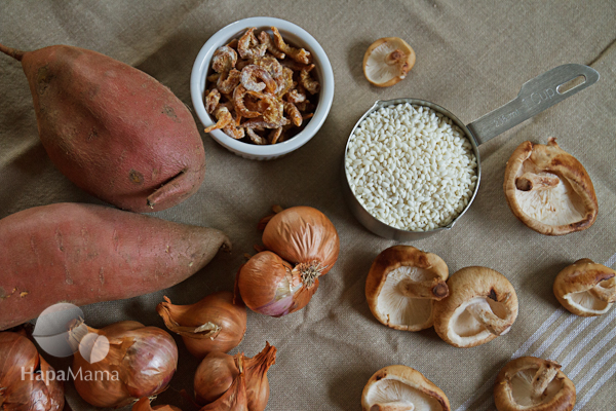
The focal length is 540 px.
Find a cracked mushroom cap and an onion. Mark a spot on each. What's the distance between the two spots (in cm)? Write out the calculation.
Cracked mushroom cap: pixel (549, 189), depth ≈ 35.1 cm
Onion: pixel (289, 261), depth ≈ 32.5 cm
Difference in the image plane ≈ 17.4 cm
Depth difference = 35.1 - 32.5 = 2.6 cm
Total distance = sqrt(difference in the image plane^2 + depth difference^2) = sqrt(17.4^2 + 2.6^2) = 17.6 cm
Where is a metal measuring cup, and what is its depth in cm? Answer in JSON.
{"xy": [479, 134], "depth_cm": 33.8}
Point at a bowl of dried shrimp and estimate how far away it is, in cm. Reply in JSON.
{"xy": [262, 87], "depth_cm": 31.2}
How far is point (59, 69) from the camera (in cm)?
28.3
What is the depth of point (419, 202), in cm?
33.0
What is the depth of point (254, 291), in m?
0.31
